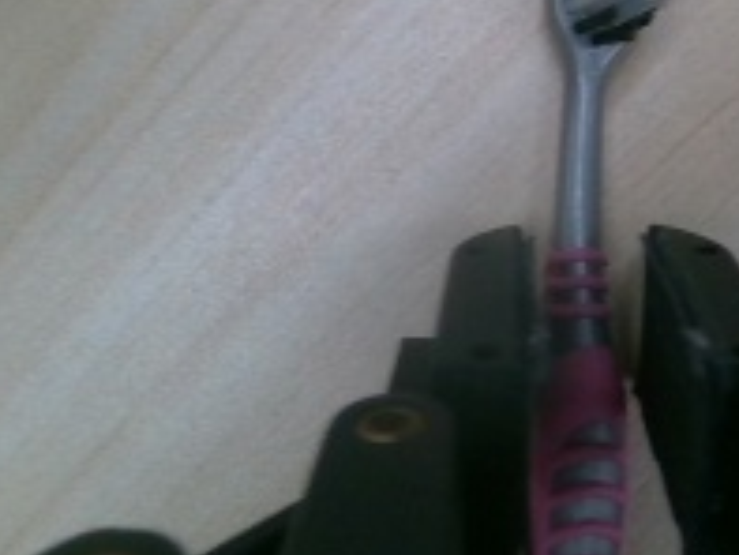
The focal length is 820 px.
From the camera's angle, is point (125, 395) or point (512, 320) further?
point (125, 395)

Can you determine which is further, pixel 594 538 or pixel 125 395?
pixel 125 395

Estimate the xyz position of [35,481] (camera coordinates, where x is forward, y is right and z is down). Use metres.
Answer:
(0.122, -0.045, 0.028)

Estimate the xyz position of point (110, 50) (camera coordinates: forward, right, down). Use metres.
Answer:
(0.118, -0.035, -0.031)

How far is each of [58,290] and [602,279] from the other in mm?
74

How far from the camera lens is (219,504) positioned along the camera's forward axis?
0.391 feet

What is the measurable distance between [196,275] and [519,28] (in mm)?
57

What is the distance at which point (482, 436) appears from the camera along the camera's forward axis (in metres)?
0.072

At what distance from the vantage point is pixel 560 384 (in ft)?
0.296

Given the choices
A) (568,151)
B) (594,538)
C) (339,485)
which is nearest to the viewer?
(339,485)

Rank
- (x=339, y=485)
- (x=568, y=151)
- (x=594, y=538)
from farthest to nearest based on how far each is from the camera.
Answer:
1. (x=568, y=151)
2. (x=594, y=538)
3. (x=339, y=485)

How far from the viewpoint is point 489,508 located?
0.238ft

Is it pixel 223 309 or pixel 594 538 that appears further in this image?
pixel 223 309

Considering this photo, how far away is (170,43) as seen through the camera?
11.7cm

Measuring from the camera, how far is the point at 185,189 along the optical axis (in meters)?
0.118

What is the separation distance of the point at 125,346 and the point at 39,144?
1.18 inches

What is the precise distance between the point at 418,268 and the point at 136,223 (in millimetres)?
39

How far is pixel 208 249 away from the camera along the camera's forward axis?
0.118m

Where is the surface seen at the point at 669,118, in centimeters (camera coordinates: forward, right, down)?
(11.0, 4.3, -2.3)

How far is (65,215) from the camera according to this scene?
0.119 meters

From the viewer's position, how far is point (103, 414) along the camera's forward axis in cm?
12.0

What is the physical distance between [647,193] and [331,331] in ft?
0.159
